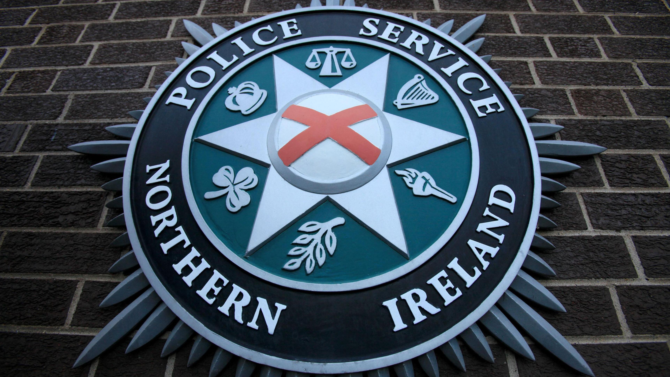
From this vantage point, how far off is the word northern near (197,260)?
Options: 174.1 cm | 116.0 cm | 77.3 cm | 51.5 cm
77.3 cm
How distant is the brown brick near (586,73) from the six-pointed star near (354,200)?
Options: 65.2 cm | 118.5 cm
65.2 cm
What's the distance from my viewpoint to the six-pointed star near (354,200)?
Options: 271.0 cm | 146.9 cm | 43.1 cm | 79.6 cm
79.6 cm
